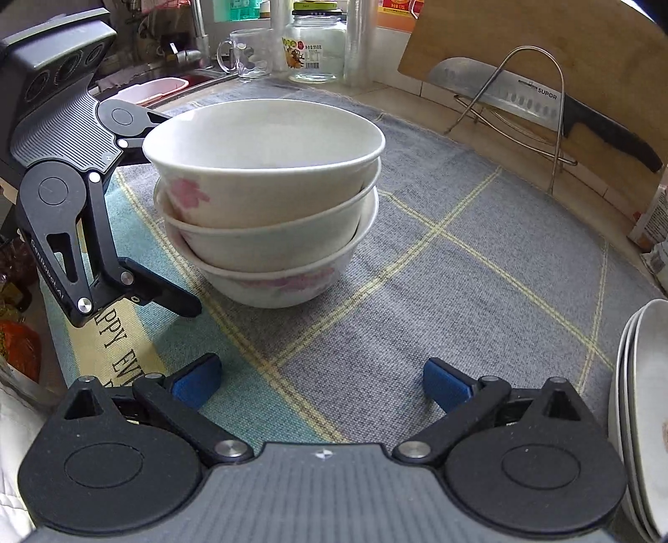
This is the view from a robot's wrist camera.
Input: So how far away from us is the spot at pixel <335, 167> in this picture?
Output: Roughly 3.7 in.
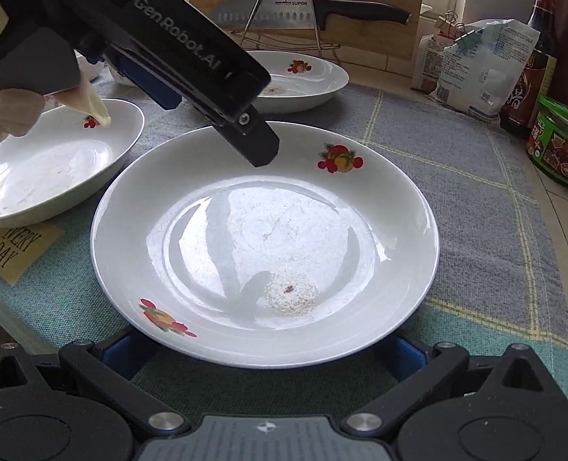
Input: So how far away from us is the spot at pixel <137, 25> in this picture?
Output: Roughly 3.0 in.
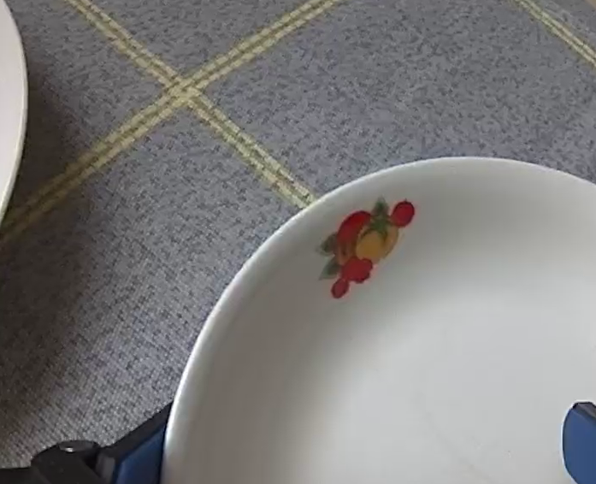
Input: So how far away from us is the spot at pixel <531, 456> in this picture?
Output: Roughly 6.1 in.
